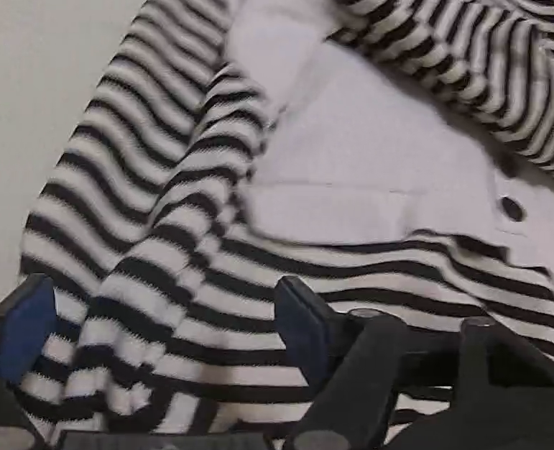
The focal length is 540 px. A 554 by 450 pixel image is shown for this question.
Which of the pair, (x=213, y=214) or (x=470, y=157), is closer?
(x=213, y=214)

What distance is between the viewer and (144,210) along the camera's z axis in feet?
0.72

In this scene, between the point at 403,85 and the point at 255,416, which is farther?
the point at 403,85

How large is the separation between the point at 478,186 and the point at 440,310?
0.307ft

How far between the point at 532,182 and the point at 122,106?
28.7 centimetres

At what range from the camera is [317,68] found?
293 mm

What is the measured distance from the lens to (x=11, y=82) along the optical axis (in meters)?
0.22

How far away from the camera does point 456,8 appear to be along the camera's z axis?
0.34 m

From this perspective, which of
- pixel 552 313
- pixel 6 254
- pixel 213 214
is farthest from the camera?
pixel 552 313

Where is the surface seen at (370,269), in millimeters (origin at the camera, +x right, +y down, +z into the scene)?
(46, 22, 259)

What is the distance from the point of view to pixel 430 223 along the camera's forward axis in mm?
279

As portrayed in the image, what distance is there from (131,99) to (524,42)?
0.26 meters

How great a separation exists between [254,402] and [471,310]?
0.13 metres

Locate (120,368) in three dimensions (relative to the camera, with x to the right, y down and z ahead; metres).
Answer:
(-0.056, 0.054, 0.188)

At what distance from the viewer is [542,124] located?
31.7cm

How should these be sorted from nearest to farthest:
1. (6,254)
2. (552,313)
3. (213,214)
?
(6,254) → (213,214) → (552,313)

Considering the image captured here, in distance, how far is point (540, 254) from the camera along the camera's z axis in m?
0.33

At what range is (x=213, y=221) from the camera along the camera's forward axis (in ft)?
0.75

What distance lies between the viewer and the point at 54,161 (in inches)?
8.44

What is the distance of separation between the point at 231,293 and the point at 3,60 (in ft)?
0.49

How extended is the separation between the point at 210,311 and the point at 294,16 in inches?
6.93

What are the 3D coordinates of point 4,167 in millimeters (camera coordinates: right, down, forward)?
(-114, -23, 203)

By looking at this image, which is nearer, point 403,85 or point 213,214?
point 213,214
